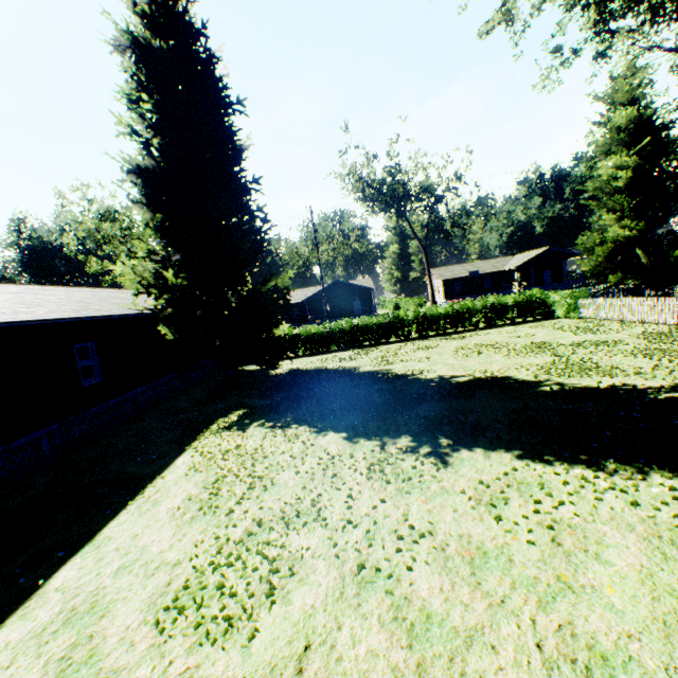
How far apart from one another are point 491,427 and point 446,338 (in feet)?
49.7

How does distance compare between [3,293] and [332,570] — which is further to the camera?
[3,293]

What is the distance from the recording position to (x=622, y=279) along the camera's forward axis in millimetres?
24578

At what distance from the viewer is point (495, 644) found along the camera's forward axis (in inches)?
136

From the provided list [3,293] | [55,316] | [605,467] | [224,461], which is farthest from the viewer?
[3,293]

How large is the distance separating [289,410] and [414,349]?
10.7 m

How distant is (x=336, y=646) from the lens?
3680 millimetres

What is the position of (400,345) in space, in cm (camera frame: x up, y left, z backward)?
(-46, -417, -2281)

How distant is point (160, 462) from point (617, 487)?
1039cm

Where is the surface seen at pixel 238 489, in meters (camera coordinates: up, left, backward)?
(-3.21, 2.13, -7.20)

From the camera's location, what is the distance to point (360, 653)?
141 inches

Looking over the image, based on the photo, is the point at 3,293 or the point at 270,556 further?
the point at 3,293

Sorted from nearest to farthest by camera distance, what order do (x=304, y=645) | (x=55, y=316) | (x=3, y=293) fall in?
1. (x=304, y=645)
2. (x=55, y=316)
3. (x=3, y=293)

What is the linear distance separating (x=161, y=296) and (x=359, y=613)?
14.9m

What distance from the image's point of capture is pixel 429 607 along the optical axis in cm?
396

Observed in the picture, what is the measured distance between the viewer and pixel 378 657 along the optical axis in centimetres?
350

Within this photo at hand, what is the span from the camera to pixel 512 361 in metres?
14.4

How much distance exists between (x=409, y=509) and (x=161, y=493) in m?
5.64

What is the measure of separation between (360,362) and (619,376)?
11567mm

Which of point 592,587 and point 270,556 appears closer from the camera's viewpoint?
point 592,587

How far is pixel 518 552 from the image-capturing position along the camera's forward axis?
454 centimetres

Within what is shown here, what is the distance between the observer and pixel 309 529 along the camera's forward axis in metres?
5.68

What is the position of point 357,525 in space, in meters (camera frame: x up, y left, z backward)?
(-3.06, -0.30, -5.55)
